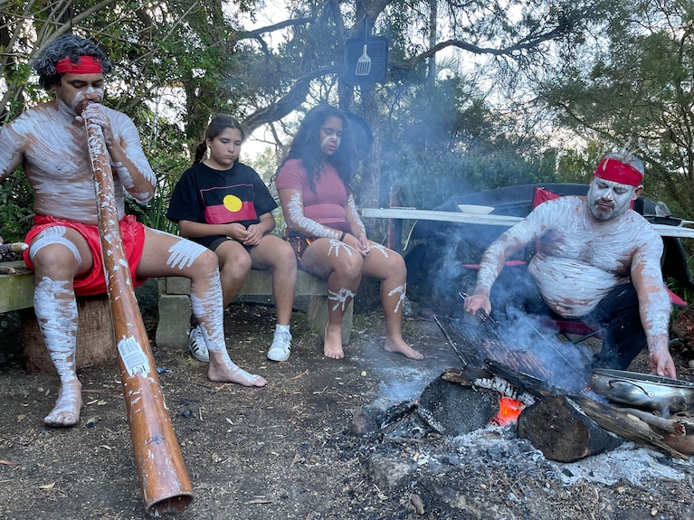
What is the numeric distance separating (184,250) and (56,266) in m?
0.60

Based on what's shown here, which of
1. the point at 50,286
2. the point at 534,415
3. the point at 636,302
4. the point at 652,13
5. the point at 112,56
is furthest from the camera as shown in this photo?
the point at 652,13

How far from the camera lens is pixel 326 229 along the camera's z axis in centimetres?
335

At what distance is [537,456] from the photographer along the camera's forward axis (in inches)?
75.6

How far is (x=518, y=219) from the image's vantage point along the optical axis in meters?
3.80

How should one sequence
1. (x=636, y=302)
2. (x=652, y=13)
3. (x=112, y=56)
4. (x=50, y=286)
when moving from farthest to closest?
(x=652, y=13)
(x=112, y=56)
(x=636, y=302)
(x=50, y=286)

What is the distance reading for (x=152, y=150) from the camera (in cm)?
449

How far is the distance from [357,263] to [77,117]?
1672 mm

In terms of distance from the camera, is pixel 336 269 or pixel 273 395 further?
pixel 336 269

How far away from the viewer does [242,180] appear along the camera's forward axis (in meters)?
3.40

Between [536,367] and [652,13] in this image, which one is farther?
[652,13]

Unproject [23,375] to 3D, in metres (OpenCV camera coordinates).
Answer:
(-1.64, 0.59, 2.75)

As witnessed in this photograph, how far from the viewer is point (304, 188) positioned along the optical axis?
11.5ft

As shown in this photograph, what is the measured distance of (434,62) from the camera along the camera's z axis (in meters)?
7.95

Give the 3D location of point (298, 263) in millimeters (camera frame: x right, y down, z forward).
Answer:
(-317, 24, 3484)

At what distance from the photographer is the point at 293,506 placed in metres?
1.80

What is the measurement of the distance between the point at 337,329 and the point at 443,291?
1605 mm

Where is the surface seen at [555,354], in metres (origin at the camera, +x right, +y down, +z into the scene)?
(1.16, 0.53, 2.94)

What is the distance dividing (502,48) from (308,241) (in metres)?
4.71

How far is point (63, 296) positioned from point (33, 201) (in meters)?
1.50

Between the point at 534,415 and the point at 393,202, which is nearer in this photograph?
the point at 534,415

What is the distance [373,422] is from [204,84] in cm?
301

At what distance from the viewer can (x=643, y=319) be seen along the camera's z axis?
2611 mm
